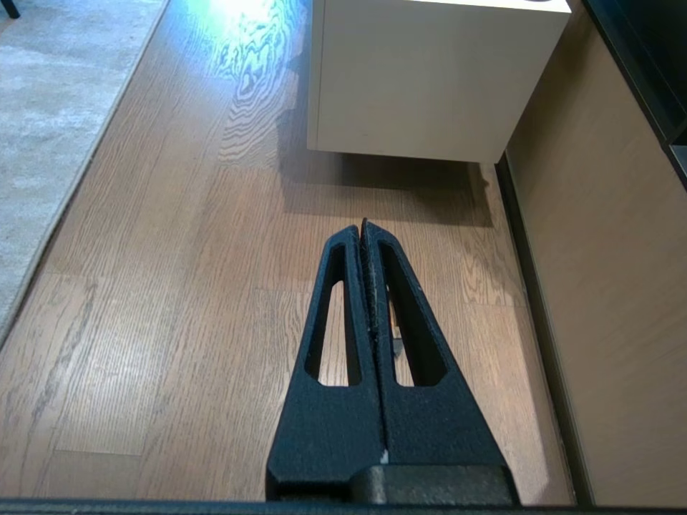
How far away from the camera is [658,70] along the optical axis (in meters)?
0.60

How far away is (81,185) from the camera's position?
3.067ft

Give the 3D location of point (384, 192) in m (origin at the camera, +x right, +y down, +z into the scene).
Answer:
(0.087, -0.145, 1.010)

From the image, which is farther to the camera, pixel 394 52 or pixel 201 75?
pixel 201 75

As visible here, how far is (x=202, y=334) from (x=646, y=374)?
0.64 m

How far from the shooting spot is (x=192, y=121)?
3.532ft

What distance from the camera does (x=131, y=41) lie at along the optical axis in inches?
48.67

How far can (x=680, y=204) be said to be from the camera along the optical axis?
53.2cm

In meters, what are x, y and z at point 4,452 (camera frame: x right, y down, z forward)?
(-0.491, 0.283, 0.639)

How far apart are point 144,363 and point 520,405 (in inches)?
24.18

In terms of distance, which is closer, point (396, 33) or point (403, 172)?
point (396, 33)

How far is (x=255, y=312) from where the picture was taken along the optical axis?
804 mm

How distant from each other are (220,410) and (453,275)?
1.609 feet

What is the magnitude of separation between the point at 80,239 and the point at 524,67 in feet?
2.80

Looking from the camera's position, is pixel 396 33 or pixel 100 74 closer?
pixel 396 33

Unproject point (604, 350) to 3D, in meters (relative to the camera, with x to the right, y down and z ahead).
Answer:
(0.359, 0.128, 0.649)

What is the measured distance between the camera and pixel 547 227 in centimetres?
82.7

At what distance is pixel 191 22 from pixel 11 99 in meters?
0.54

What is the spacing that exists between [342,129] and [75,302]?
571mm

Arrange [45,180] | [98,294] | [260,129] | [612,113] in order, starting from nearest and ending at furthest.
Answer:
[612,113] < [98,294] < [45,180] < [260,129]

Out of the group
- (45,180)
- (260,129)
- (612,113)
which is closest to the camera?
(612,113)

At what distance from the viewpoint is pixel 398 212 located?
980 mm

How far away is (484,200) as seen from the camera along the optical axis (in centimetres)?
102.9
